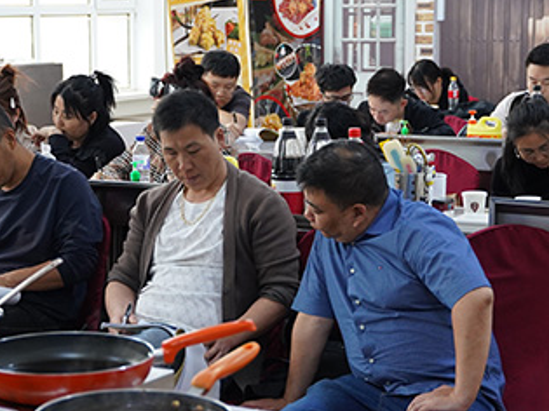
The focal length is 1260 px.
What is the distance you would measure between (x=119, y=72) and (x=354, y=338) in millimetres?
7870

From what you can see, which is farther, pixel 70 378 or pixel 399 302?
pixel 399 302

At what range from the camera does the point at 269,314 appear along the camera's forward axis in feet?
11.8

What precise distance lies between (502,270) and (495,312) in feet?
0.38

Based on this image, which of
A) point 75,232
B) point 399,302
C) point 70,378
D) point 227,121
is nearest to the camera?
point 70,378

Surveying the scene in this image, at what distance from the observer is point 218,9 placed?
8.68 m

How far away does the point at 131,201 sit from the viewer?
177 inches

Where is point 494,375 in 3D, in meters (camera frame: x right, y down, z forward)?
(0.57, 0.44, 3.29)

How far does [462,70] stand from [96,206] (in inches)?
263

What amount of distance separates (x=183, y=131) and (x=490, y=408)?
1191mm

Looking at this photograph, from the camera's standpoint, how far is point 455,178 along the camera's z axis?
18.2 feet

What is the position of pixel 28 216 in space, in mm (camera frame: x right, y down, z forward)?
(-779, 36, 3953)

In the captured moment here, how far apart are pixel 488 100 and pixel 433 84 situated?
6.02ft

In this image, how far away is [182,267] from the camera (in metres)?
3.76

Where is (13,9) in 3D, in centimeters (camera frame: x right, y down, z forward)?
(-203, -152, 967)

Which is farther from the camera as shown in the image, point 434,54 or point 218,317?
point 434,54

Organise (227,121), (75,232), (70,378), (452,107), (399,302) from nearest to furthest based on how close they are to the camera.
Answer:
(70,378), (399,302), (75,232), (227,121), (452,107)

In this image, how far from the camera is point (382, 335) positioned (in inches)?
128

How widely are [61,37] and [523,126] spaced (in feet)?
20.3

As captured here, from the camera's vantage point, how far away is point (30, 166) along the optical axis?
4.00 meters

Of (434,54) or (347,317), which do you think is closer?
(347,317)

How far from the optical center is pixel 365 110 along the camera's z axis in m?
7.73

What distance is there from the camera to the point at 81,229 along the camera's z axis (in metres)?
3.88
